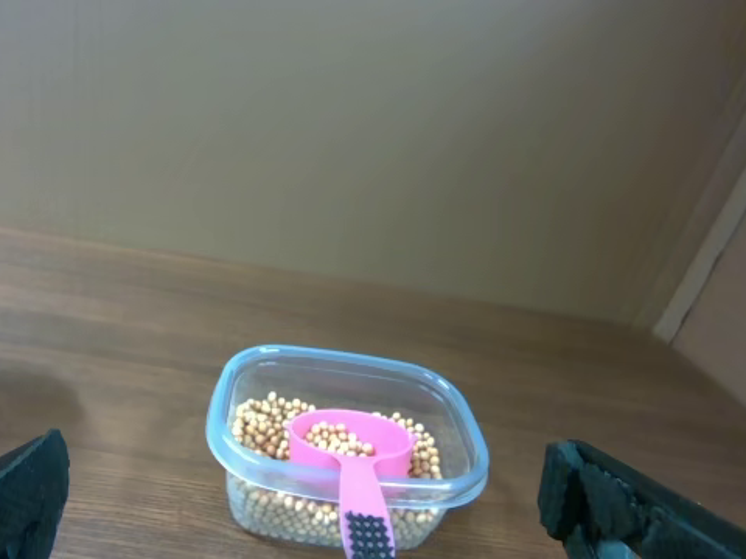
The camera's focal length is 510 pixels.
The vertical component of the scoop's offset from the gripper axis, in the wrist image, is 107 millimeters down.
The scoop is positioned to the gripper's right.
Looking down the gripper's axis, the fingertips are behind the scoop by 77 millimeters.
